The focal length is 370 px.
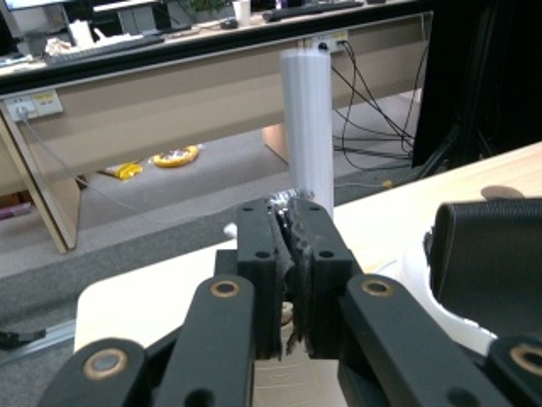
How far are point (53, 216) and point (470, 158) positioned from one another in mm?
1593

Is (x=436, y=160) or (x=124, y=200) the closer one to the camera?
(x=436, y=160)

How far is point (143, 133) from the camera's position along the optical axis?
51.90 inches

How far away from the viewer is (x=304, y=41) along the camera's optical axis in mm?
1391

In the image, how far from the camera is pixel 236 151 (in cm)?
205.0

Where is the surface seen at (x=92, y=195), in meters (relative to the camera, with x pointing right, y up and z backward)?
(-0.880, 0.037, -1.753)

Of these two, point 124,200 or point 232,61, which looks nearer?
point 232,61

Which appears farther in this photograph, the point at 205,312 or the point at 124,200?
the point at 124,200

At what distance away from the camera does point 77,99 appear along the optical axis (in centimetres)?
117.0

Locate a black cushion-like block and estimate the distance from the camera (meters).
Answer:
(512, 253), 0.255 meters

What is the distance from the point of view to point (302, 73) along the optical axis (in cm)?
14.3

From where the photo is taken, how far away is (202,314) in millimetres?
64

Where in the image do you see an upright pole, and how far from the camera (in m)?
(307, 128), 0.153 m

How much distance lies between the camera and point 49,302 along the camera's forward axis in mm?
1188

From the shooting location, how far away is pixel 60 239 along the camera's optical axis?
1380 millimetres

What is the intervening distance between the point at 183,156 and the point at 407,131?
1.187m

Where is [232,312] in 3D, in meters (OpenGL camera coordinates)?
(-0.007, -0.019, -0.065)

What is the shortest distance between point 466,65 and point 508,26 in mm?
153

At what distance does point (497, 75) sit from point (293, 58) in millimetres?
1443
